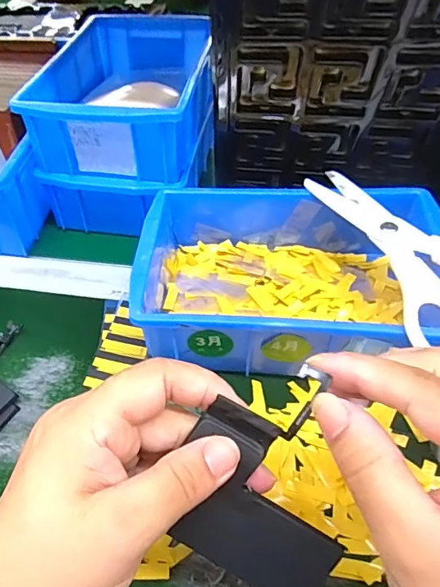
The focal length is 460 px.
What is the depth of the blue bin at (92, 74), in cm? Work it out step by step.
Edges: (10, 102), (213, 102)
True size ≈ 18.4 cm
Apparent size = 213 − 10 = 203 px
Distance from the camera = focal length × true size / apparent size = 460 × 18.4 / 203 = 41.7 cm
